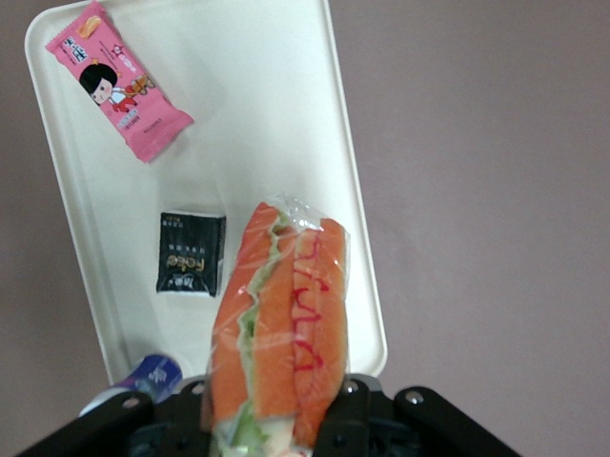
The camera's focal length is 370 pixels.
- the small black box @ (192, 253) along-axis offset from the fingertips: 6 in
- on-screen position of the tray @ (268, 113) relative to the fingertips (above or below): above
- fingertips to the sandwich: 2 in
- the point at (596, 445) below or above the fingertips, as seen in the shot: below
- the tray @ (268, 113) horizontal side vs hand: left
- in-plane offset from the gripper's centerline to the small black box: left: 4 in, then up: 0 in
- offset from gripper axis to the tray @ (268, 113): left: 1 in, then up: 5 in
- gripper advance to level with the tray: 7 in
